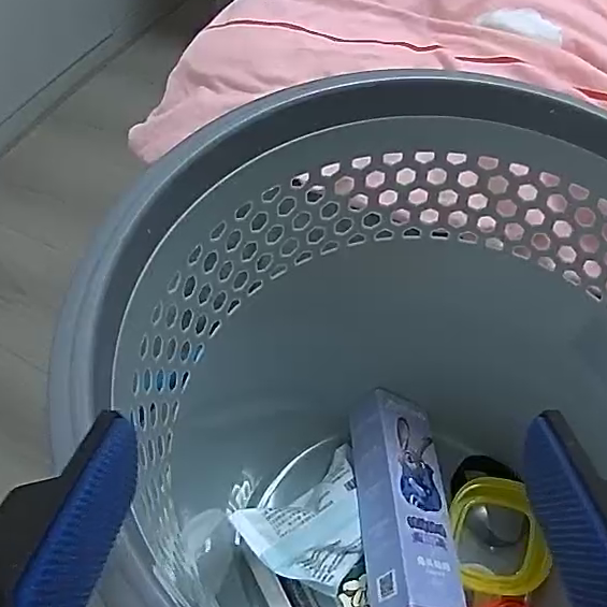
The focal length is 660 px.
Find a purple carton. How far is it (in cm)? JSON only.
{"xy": [407, 548], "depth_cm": 33.0}
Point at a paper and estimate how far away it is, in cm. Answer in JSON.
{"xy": [312, 538], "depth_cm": 35.0}
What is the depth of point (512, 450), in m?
0.406
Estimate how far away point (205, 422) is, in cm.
29.5
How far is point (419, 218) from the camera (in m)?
0.314
